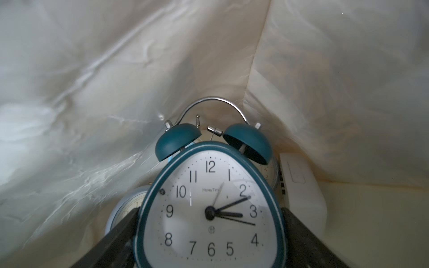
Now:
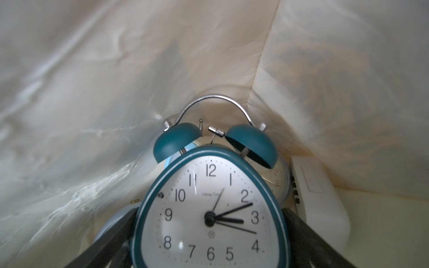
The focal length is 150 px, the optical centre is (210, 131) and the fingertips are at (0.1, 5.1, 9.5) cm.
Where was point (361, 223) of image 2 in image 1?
[339, 209]
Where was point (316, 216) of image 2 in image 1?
[298, 203]
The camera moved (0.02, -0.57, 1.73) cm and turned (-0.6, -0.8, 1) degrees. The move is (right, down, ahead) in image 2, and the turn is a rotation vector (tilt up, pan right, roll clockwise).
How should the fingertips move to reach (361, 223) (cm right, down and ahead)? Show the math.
Match in image 1: (339, 209)
Lens distortion: small
Without the rotation = (339, 209) rotated by (0.6, 0.8, -1) degrees = (343, 206)
Parallax in x = 343 - 361 = -18 px
Pixels from centre = 343 - 210 = 133 px
Depth = (focal length * move right - pixels from centre * move ahead) / parallax = (150 * 0.02 - 133 * 1.73) / (-18) = (3 - 230.09) / (-18) = -227.09 / (-18) = 12.6 cm
Right of the camera ~ 12.7 cm
Down from the camera ~ 7.2 cm
Offset = (right, down, depth) - fingertips = (12.7, 7.2, 12.6) - (0.1, 5.1, 9.5) = (12.6, 2.1, 3.1) cm
Would closing now pinch that exact spot? no
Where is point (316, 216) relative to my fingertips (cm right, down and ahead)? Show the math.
Match in image 1: (298, 203)
Lens distortion: small
Without the rotation = (298, 203) rotated by (0.6, 0.8, -1) degrees = (302, 200)
Parallax in y = 200 - 216 = -16 px
Pixels from centre = 200 - 131 = 69 px
Depth = (focal length * move down - pixels from centre * move ahead) / parallax = (150 * (-0.57) - 69 * 1.73) / (-16) = (-85.5 - 119.37) / (-16) = -204.87 / (-16) = 12.8 cm
Right of the camera ~ 9.0 cm
Down from the camera ~ 6.8 cm
Offset = (right, down, depth) - fingertips = (9.0, 6.8, 12.8) - (0.1, 5.1, 9.5) = (8.9, 1.7, 3.3) cm
Would closing now pinch that exact spot? no
